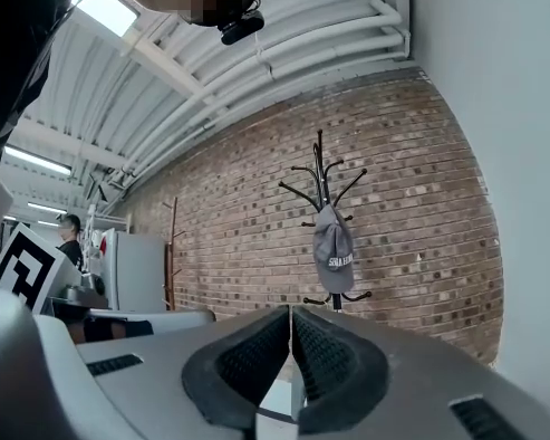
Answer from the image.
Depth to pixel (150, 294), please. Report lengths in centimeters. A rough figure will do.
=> 137 centimeters
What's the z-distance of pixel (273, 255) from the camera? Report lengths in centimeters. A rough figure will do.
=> 107 centimeters
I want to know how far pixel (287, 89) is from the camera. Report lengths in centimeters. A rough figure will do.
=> 125 centimeters
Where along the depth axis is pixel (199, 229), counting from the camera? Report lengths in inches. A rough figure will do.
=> 57 inches
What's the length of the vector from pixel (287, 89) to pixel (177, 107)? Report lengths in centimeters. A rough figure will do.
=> 126 centimeters
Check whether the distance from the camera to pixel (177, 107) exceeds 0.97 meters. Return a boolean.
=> true
